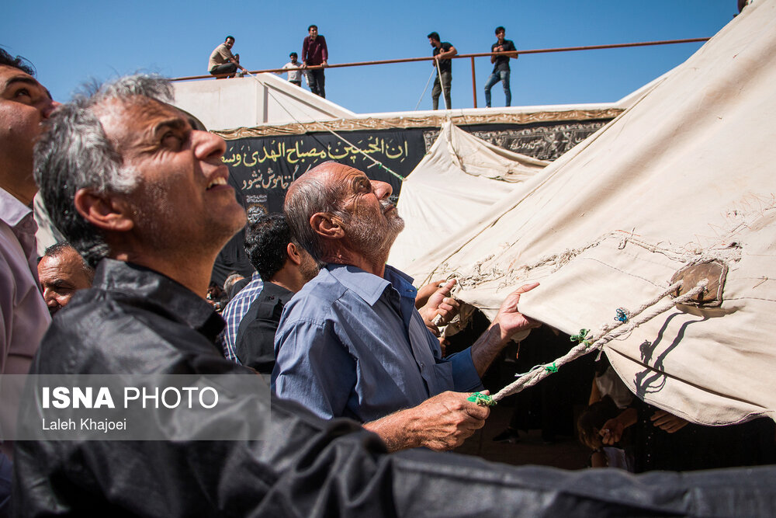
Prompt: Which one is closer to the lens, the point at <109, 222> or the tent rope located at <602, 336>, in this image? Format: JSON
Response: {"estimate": "point at <109, 222>"}

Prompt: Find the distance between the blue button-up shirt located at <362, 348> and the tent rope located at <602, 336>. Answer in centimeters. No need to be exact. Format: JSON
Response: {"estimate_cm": 71}

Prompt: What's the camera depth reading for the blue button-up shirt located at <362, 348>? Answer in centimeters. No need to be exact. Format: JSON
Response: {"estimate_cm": 190}

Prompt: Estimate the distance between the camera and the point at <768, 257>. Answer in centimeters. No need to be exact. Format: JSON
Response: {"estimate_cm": 171}

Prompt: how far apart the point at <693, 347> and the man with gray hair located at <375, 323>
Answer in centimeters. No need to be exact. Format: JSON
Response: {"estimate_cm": 91}

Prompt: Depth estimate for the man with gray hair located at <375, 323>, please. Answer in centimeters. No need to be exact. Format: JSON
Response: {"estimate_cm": 195}

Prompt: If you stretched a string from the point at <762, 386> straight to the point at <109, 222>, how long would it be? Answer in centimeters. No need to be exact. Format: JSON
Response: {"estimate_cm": 160}

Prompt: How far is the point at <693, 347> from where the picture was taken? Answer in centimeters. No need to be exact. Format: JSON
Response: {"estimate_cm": 170}

